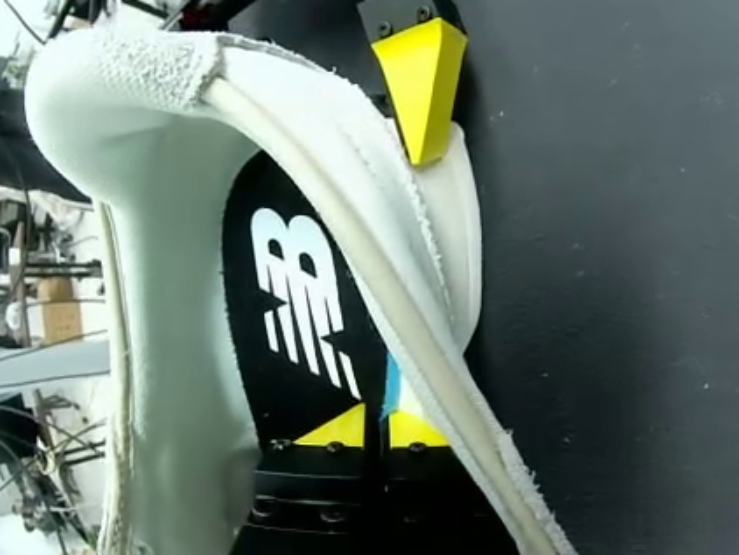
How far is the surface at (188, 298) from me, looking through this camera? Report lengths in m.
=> ~0.10 metres
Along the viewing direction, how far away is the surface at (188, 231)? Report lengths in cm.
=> ~9 centimetres
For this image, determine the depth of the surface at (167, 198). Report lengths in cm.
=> ~8 centimetres
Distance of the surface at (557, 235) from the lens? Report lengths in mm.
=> ~106 millimetres
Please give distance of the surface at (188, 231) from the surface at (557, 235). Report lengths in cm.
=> ~11 centimetres
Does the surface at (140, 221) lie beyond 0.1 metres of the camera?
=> no
